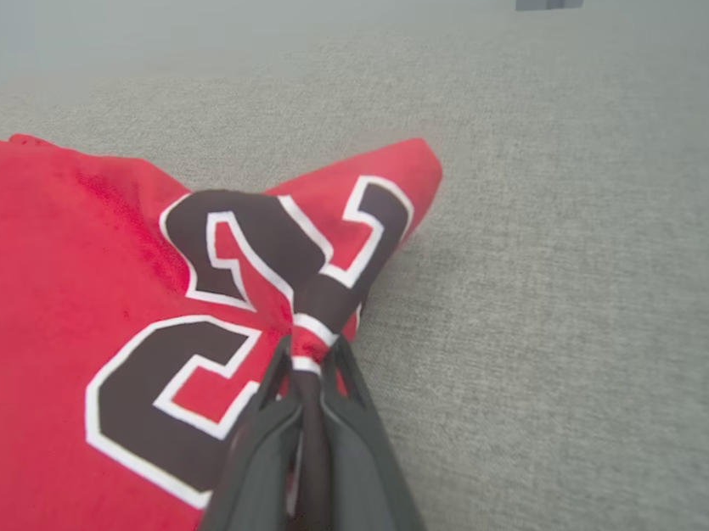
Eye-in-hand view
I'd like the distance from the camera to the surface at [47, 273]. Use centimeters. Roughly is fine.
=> 14 centimeters
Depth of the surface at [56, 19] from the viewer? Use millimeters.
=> 674 millimeters
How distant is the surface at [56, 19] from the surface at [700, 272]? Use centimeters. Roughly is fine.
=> 91 centimeters
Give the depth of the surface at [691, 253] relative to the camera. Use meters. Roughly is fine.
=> 0.13 meters
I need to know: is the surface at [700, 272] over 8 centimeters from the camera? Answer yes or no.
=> yes
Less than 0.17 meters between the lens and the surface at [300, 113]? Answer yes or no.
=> no
